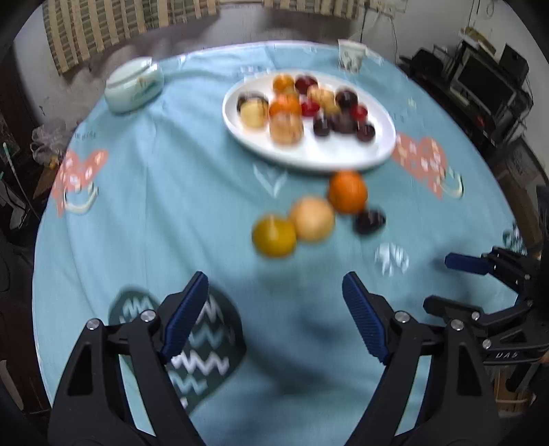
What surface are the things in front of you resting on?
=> They are on a table covered with a light blue cloth.
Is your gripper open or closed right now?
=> My gripper is open, with its two fingers spread apart.
Depth difference? the surface at (393, 116) vs. the pale peach-coloured fruit at (312, 218). Tell me briefly.
=> Looks like 5.4 inches.
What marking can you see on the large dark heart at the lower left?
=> Pale zigzag lines
Please tell me the depth of the pale green lidded dish at (134, 86) as seen from the camera. Tell me briefly.
=> Roughly 10.6 inches.
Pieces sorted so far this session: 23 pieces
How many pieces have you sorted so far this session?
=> 23 pieces
How far are the yellow fruit at (273, 235) and the pale peach-coloured fruit at (312, 218) from each other? Tell me briefly.
=> 1.6 inches or so.
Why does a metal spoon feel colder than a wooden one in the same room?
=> Metal conducts heat away from the skin faster than wood does.
